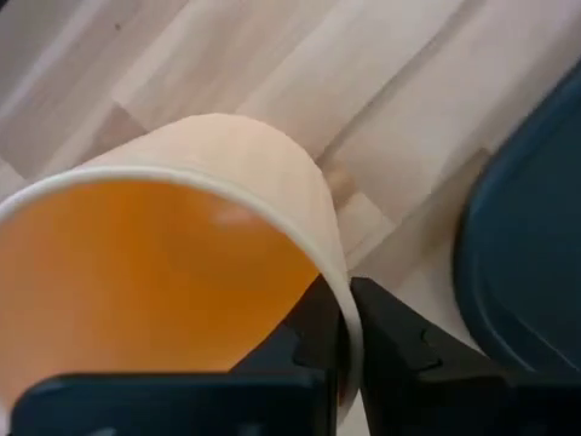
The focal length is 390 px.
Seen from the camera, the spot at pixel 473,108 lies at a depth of 6.9 in.
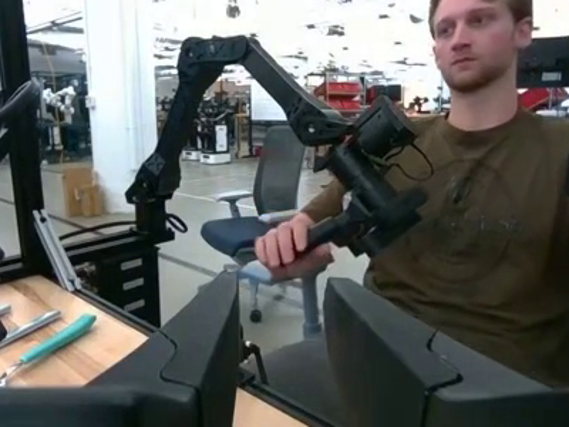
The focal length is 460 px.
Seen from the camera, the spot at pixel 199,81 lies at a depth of 29.3 in.
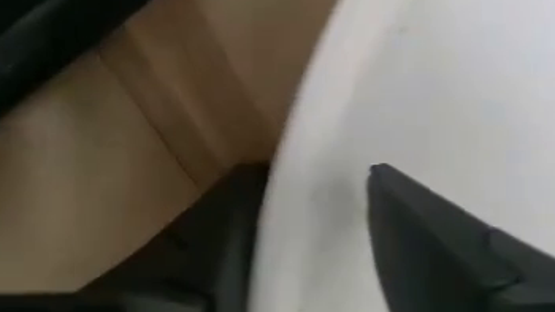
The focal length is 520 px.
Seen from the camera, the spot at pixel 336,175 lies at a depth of 4.4 in.
